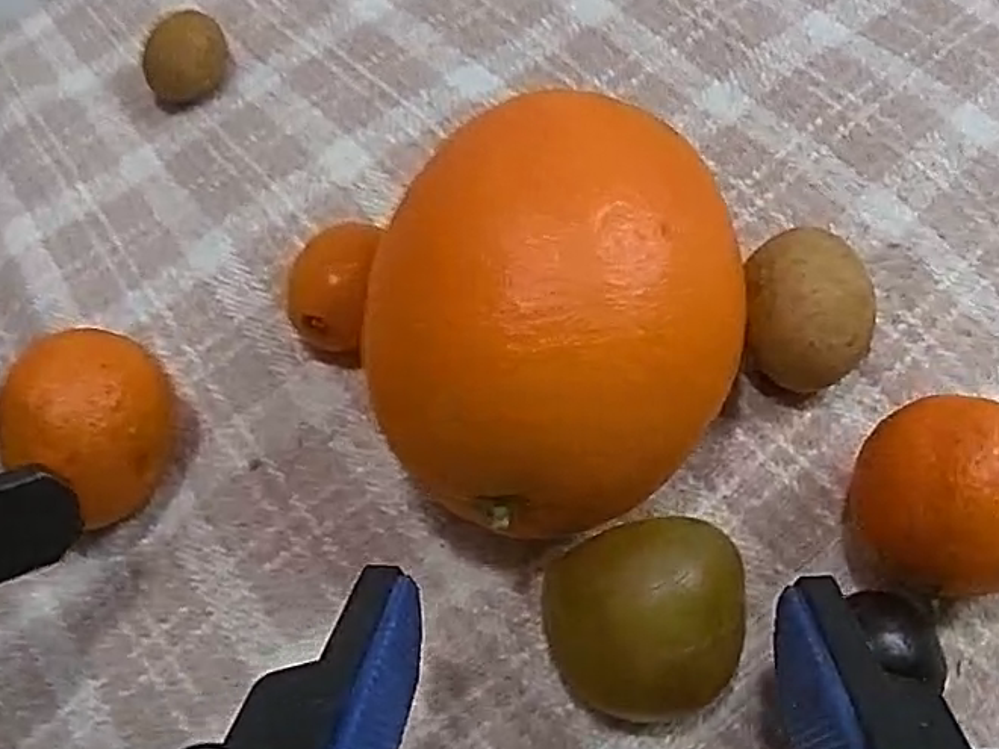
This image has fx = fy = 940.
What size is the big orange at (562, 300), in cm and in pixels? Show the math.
True size: about 7.2 cm
Edges: (434, 502), (673, 128)
Size in pixels = sqrt((673 - 434)^2 + (502 - 128)^2) = 444 px
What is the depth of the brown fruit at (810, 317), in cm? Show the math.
True size: about 3.3 cm
Edges: (809, 401), (812, 226)
Size in pixels = sqrt((812 - 809)^2 + (401 - 226)^2) = 175 px
Distance from the camera = focal length * true size / size in pixels = 940 * 3.3 / 175 = 17.7 cm
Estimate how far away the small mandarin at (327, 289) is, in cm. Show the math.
True size: about 2.7 cm
Edges: (316, 353), (339, 222)
Size in pixels = sqrt((339 - 316)^2 + (353 - 222)^2) = 133 px
Distance from the camera = focal length * true size / size in pixels = 940 * 2.7 / 133 = 19.1 cm
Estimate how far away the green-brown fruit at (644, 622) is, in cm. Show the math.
True size: about 3.2 cm
Edges: (547, 642), (746, 602)
Size in pixels = sqrt((746 - 547)^2 + (642 - 602)^2) = 203 px
Distance from the camera = focal length * true size / size in pixels = 940 * 3.2 / 203 = 14.8 cm
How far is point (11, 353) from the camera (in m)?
0.197
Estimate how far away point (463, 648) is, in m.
0.159
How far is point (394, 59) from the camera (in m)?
0.235
